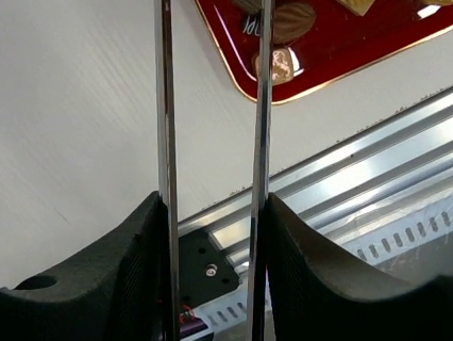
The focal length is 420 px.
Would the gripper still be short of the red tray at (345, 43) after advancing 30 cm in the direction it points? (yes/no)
no
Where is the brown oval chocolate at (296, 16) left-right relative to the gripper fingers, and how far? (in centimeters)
right 5.0
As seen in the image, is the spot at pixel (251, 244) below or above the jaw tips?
below
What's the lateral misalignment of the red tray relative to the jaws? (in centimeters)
right 8.7
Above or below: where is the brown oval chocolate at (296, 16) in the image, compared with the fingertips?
above
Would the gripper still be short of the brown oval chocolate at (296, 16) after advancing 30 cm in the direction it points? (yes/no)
no
